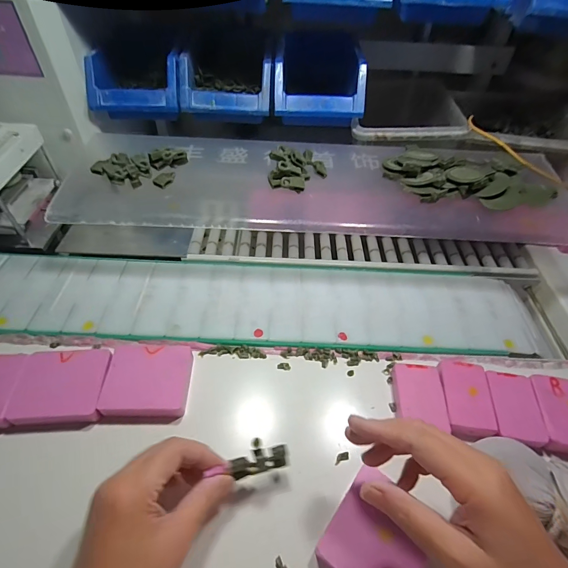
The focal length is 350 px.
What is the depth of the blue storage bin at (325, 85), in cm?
52.2
